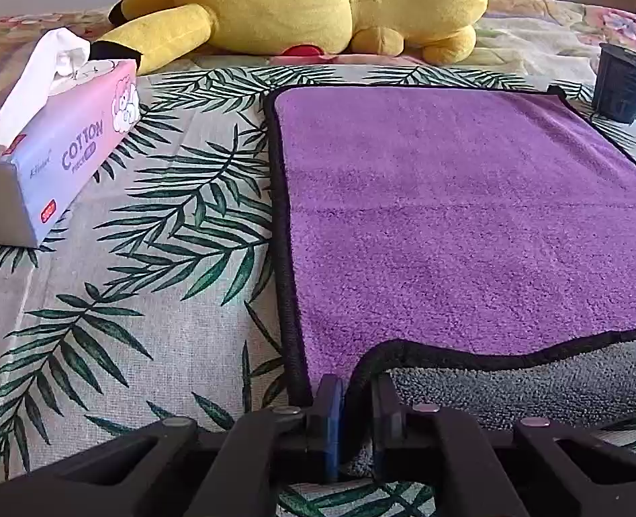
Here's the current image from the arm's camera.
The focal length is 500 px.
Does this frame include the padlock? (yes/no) no
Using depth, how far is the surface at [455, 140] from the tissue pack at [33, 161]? I'd say 26.5 cm.
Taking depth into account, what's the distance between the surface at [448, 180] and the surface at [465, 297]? Somewhere around 9.8 cm.
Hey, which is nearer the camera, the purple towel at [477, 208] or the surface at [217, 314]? That's the surface at [217, 314].
